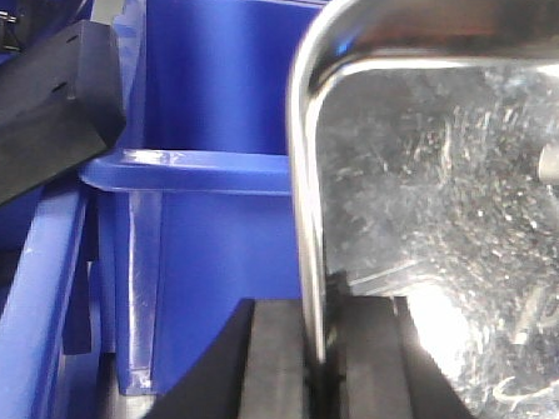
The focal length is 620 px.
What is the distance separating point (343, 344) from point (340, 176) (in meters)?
0.067

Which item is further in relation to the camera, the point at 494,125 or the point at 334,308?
the point at 494,125

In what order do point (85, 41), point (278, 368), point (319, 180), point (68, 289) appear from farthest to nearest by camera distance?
point (85, 41)
point (68, 289)
point (319, 180)
point (278, 368)

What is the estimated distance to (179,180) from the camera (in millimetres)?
293

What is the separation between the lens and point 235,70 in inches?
23.99

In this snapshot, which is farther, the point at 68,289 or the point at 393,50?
the point at 68,289

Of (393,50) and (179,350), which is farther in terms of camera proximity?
(179,350)

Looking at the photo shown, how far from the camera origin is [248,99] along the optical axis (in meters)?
0.627

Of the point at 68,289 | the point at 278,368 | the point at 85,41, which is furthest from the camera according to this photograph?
the point at 85,41

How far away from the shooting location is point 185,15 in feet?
1.875

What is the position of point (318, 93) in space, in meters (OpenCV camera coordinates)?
(0.010, -0.031, 0.163)

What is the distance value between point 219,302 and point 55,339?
12.6cm

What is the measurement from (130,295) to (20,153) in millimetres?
91

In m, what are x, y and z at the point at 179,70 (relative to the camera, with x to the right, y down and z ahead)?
(-0.098, -0.137, 0.607)

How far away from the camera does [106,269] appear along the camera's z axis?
1.122ft

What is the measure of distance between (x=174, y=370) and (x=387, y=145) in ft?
0.886

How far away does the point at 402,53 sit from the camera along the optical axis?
0.552ft

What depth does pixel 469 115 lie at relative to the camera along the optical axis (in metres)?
0.167

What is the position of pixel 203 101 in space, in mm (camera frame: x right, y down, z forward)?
(-77, -109, 625)

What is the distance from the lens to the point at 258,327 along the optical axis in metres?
0.101

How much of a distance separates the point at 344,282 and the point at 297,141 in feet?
0.140

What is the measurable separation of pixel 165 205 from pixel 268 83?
1.139 feet

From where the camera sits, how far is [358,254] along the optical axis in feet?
0.509
